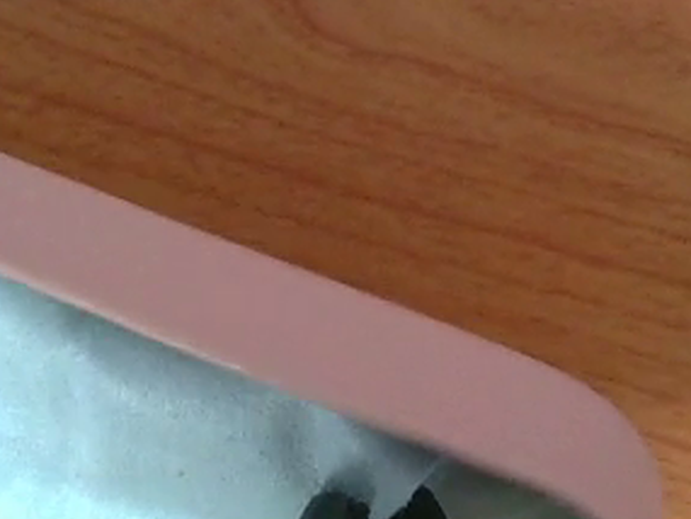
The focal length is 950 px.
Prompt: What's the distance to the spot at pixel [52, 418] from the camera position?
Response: 11.8 cm

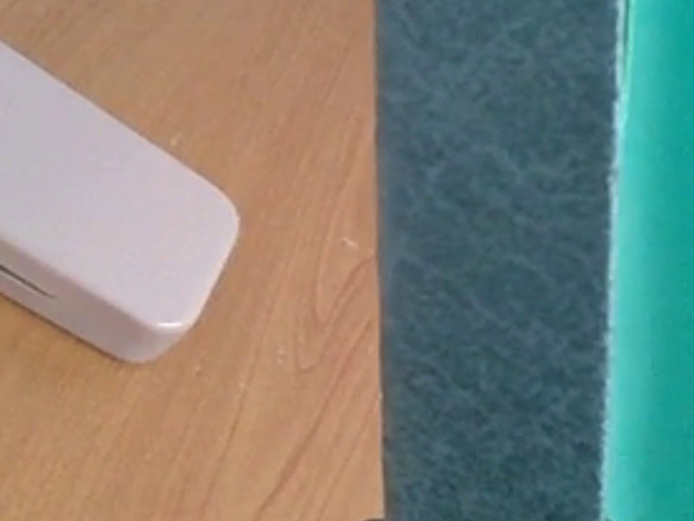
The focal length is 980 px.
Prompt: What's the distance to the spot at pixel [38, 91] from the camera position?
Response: 34.9 cm

